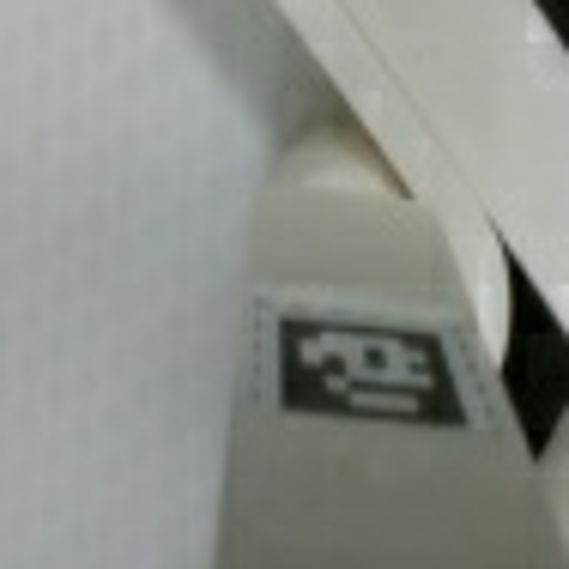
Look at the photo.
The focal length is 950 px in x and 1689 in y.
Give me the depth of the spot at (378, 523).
About 0.084 m
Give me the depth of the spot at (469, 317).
About 0.126 m
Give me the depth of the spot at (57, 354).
About 0.202 m
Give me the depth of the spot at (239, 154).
About 0.196 m
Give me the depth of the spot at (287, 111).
About 0.194 m
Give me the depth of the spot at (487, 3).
About 0.165 m
